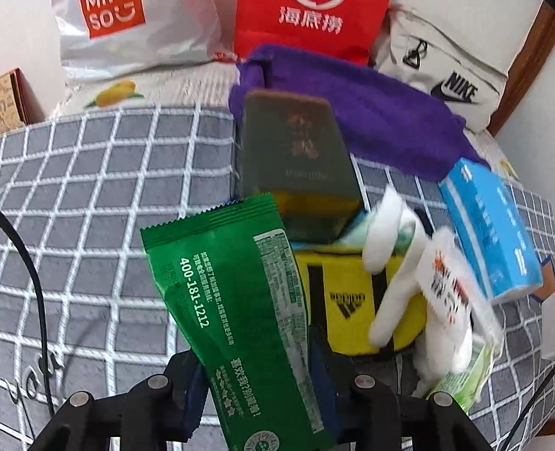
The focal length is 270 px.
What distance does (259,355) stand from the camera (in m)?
0.095

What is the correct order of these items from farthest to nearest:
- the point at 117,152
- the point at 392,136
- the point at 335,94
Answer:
the point at 335,94, the point at 392,136, the point at 117,152

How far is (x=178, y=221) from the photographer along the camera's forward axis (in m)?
0.091

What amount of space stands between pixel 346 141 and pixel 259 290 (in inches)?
8.53

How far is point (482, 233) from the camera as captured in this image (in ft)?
0.724

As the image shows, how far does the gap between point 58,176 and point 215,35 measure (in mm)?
313

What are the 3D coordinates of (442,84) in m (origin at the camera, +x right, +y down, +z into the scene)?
(0.304, -0.271, 0.377)

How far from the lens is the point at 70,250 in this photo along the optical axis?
169 mm

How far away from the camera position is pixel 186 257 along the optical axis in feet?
0.294

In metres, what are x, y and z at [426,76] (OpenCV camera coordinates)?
(0.267, -0.275, 0.375)

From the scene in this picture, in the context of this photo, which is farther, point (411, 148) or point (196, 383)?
point (411, 148)

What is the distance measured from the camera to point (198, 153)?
9.34 inches

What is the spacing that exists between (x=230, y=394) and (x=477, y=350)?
0.161 m

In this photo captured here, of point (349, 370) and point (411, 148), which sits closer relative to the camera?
point (349, 370)

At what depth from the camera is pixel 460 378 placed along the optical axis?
0.415 feet

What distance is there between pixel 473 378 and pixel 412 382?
0.171ft

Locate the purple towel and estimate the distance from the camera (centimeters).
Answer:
(374, 120), 33.3 centimeters

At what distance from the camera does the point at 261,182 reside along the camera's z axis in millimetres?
159

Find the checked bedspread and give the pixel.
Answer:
(89,230)

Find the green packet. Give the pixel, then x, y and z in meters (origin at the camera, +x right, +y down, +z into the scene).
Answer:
(241, 326), at (-0.013, 0.037, 0.094)
